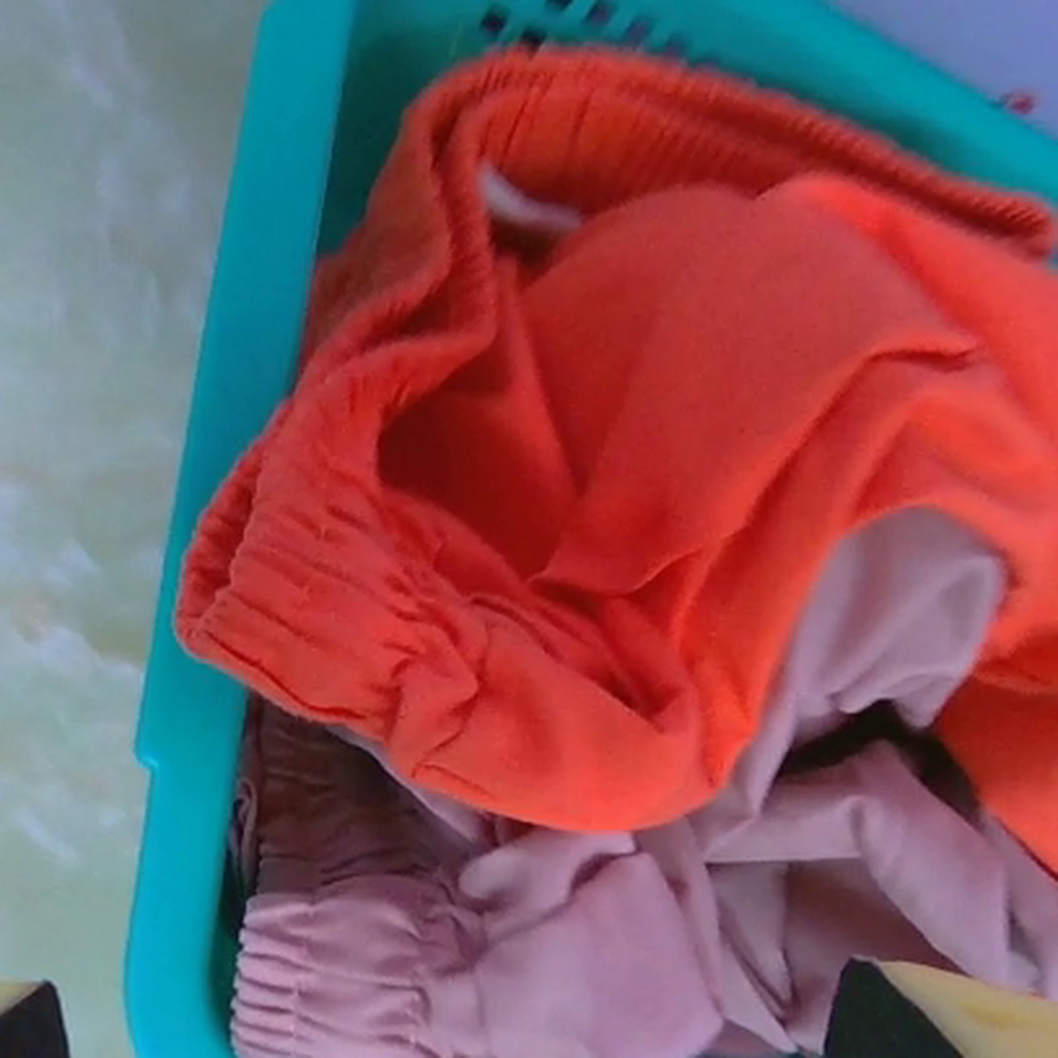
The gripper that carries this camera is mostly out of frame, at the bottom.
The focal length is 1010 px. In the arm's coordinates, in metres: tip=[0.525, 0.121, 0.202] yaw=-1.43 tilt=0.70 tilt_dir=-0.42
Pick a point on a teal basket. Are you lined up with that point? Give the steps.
Teal basket: pixel (198, 779)
Spot straight below the gripper: (267, 925)
Offset right in the picture: about -0.009 m
Offset up in the picture: about 0.022 m
Picture right, in the arm's axes = (cos(yaw), sin(yaw)) = (cos(-1.43), sin(-1.43)) = (0.140, -0.990)
Picture up, in the arm's axes = (-sin(yaw), cos(yaw)) = (0.990, 0.140)
Move = offset right * picture right + offset up * picture up = -0.009 * (0.140, -0.990) + 0.022 * (0.990, 0.140) = (0.021, 0.012) m
Goal = tip + move = (0.525, 0.121) + (0.021, 0.012) = (0.546, 0.133) m
Length of the move = sqrt(0.021^2 + 0.012^2) = 0.024 m
Lined up (within 0.02 m)? 0.024 >= 0.02, so no
